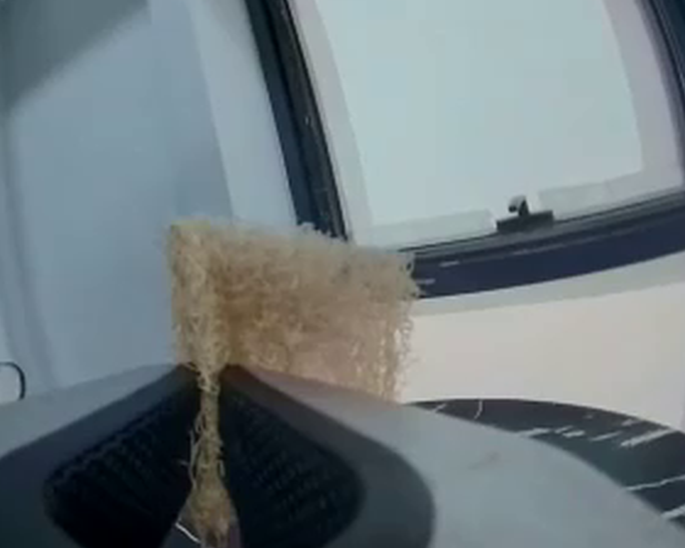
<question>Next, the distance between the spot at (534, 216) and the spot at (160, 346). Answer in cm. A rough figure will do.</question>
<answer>82 centimeters</answer>
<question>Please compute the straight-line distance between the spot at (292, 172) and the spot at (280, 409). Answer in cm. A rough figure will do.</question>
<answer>76 centimeters</answer>
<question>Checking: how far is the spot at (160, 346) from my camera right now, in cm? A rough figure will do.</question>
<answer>72 centimeters</answer>
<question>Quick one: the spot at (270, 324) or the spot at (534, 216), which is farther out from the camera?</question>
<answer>The spot at (534, 216)</answer>
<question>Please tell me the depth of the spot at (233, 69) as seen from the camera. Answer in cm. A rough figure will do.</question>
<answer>61 centimeters</answer>
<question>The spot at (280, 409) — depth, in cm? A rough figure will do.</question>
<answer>9 centimeters</answer>
